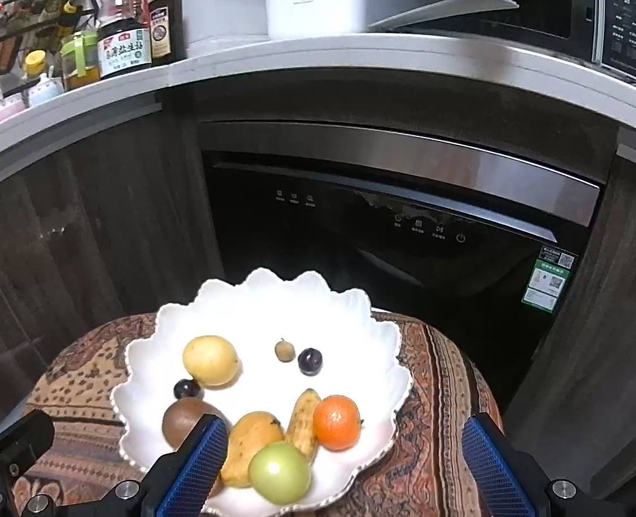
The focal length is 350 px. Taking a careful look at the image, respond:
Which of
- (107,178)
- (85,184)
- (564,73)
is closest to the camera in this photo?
(564,73)

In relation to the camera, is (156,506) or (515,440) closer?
(156,506)

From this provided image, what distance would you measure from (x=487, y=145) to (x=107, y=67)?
2.042 feet

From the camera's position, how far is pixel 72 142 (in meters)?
0.407

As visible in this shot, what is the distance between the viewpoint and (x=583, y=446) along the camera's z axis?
1.345 ft

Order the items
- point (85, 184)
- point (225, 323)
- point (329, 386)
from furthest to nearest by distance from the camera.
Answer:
point (85, 184) > point (225, 323) > point (329, 386)

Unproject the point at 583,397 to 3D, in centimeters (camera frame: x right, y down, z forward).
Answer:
(39.8, 19.0, 38.0)

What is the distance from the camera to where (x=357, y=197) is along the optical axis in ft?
1.509

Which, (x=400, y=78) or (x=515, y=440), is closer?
(x=400, y=78)

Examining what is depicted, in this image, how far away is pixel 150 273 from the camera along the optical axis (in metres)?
0.604

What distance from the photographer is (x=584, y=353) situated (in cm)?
35.7

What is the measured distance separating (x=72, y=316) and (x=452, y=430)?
22.66 inches

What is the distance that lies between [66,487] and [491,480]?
1.308 ft

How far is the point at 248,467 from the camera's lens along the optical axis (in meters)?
0.243

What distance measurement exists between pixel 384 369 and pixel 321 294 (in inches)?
4.74

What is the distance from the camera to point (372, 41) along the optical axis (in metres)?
0.316

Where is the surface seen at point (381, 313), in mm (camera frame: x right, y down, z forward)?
(85, 72, 452)

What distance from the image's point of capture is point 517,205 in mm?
346

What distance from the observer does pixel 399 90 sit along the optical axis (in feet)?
1.171

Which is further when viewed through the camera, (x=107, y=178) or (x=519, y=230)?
(x=107, y=178)

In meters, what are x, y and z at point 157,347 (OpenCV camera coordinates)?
(-0.178, 0.091, 0.346)

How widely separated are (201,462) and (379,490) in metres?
0.235

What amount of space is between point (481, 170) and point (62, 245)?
57.8cm
